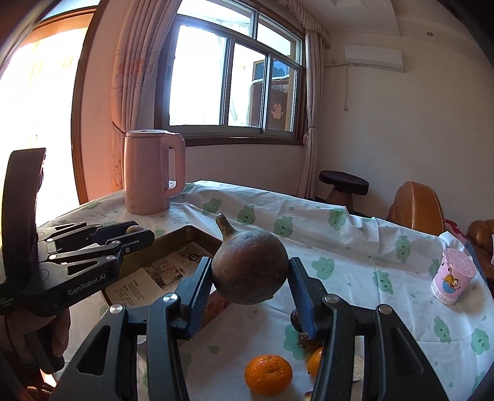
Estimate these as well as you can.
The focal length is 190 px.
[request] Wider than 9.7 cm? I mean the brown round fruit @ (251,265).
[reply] No.
